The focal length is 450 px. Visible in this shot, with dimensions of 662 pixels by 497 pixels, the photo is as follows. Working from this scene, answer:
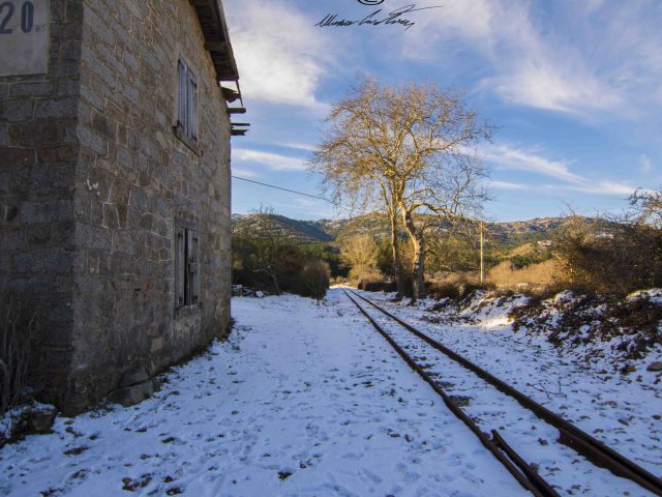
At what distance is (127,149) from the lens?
5651 mm

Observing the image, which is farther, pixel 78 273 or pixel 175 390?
pixel 175 390

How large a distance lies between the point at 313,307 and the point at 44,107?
1673 centimetres

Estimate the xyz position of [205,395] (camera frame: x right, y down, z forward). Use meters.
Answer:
(-1.64, 1.92, 5.86)

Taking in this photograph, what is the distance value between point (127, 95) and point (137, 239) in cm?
184

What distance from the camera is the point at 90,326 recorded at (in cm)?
485

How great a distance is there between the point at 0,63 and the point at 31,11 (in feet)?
2.13

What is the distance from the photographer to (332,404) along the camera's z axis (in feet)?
17.6

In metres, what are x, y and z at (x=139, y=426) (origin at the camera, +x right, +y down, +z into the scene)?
(-1.99, 1.84, 4.63)

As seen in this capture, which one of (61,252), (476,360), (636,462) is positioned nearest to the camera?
(636,462)

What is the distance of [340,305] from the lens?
22360mm

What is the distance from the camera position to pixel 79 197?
15.5 ft

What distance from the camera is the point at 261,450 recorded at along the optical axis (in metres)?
4.03

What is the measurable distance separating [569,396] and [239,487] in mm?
4180

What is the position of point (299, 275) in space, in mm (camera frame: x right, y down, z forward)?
(-1889, 1648, 26871)

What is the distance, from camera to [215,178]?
9674 millimetres

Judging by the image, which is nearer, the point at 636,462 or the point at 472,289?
the point at 636,462

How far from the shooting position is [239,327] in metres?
11.8

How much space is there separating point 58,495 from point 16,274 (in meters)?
2.45

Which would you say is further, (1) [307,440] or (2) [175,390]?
(2) [175,390]

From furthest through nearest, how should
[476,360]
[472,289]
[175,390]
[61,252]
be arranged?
[472,289]
[476,360]
[175,390]
[61,252]

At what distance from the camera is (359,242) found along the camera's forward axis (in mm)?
59540

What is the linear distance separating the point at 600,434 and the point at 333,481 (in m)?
2.61
